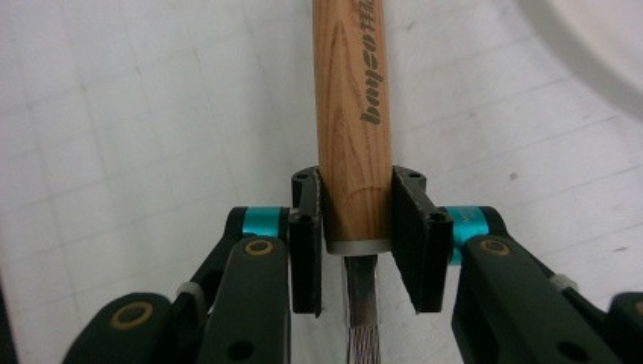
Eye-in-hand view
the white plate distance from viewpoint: 4.4 in
